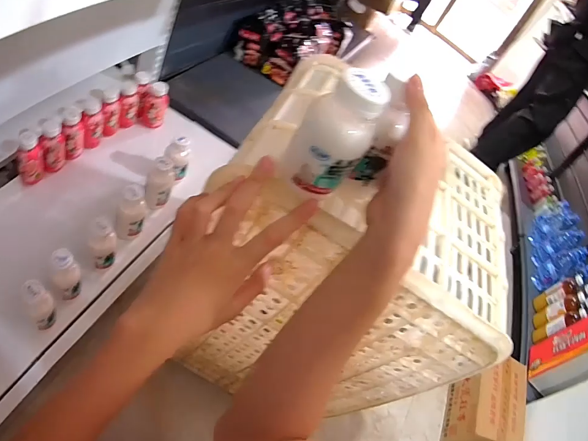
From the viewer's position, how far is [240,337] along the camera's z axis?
1.849ft

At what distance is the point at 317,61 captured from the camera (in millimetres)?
542

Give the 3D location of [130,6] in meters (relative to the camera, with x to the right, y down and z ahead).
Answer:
(-0.337, -0.467, 0.665)

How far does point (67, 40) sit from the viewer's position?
0.587 metres

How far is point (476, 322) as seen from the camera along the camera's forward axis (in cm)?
36.1

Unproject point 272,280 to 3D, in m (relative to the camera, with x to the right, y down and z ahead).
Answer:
(-0.024, 0.069, 0.428)

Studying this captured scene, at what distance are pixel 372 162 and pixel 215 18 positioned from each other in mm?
963

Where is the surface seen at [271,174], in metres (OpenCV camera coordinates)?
(-0.020, -0.039, 0.324)

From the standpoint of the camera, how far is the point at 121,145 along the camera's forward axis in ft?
2.788

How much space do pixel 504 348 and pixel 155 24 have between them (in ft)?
3.057

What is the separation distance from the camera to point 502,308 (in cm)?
41.7

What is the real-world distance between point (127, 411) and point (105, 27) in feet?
2.746

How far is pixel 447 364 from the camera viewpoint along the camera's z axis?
1.419 feet

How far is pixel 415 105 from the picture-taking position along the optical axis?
0.281 meters

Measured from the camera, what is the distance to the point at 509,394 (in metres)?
0.962

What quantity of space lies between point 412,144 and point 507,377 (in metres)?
1.100
